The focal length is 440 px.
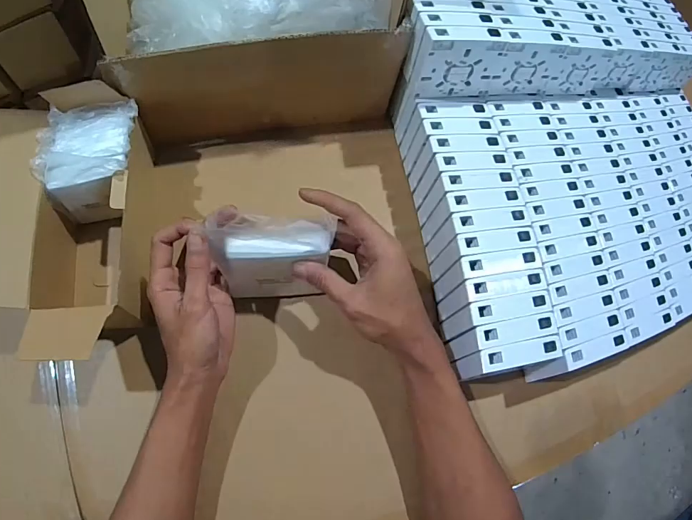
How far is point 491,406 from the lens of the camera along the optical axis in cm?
41.9

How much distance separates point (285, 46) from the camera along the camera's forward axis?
1.171 ft

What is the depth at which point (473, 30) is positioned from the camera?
363 mm

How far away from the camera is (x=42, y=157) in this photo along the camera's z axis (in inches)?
12.76

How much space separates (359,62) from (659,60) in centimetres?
43.1

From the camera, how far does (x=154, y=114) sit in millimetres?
397

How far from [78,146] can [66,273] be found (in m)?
0.131

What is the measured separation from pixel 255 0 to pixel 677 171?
560 mm

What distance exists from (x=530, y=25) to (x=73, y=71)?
18.93 inches

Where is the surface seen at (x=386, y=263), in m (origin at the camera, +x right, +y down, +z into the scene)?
(0.032, 0.003, 0.349)

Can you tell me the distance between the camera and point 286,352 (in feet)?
1.353

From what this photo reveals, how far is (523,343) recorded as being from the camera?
36.0cm

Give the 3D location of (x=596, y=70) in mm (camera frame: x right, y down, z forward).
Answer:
(315, -224, 437)

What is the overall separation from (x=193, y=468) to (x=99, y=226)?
0.850 feet

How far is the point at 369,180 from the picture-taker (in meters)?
0.481

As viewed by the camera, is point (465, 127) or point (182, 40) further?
point (465, 127)

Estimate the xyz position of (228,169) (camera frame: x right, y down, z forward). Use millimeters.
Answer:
(-129, -99, 460)

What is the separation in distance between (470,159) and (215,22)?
0.943 feet

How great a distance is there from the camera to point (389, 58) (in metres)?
0.413
